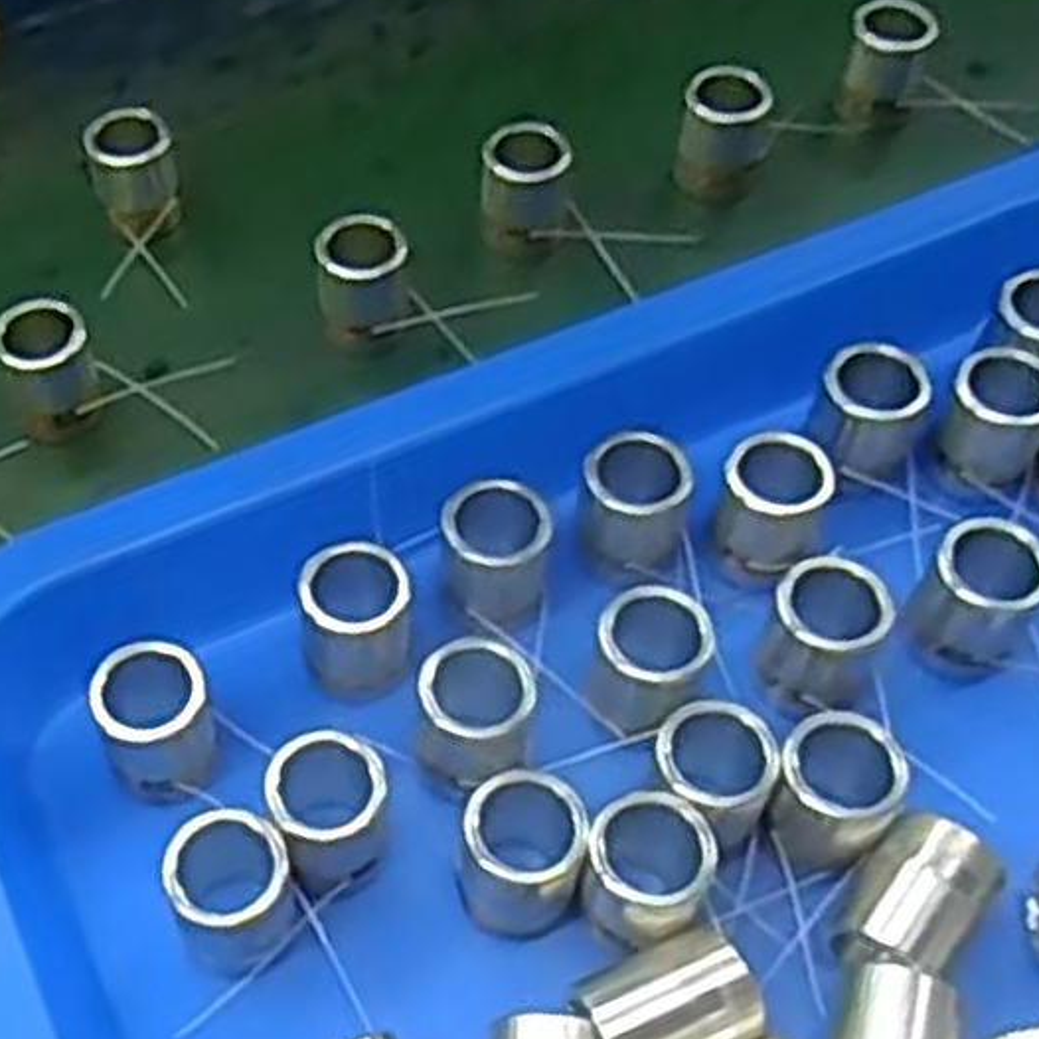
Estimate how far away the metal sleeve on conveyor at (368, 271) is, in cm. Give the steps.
Edges: (363, 212), (363, 345)
Physical span: about 3.5 cm
Apparent span = 345 - 212 = 133 px
Focal length: about 1520 px
Distance from the camera = focal length * physical span / apparent span = 1520 * 3.5 / 133 = 40.0 cm
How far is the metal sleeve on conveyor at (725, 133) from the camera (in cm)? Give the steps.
Edges: (723, 64), (723, 201)
Physical span: about 3.9 cm
Apparent span = 201 - 64 = 137 px
Distance from the camera = focal length * physical span / apparent span = 1520 * 3.9 / 137 = 43.3 cm
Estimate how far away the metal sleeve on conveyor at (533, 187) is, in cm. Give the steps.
Edges: (525, 119), (524, 253)
Physical span: about 3.7 cm
Apparent span = sqrt((525 - 524)^2 + (253 - 119)^2) = 134 px
Distance from the camera = focal length * physical span / apparent span = 1520 * 3.7 / 134 = 42.0 cm
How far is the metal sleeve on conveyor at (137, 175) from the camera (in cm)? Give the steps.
Edges: (130, 106), (131, 242)
Physical span: about 3.8 cm
Apparent span = sqrt((131 - 130)^2 + (242 - 106)^2) = 136 px
Distance from the camera = focal length * physical span / apparent span = 1520 * 3.8 / 136 = 42.5 cm
